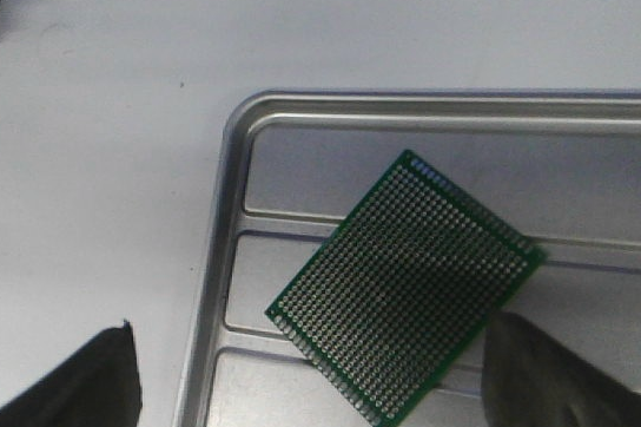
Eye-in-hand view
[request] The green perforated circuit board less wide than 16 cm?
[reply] Yes.
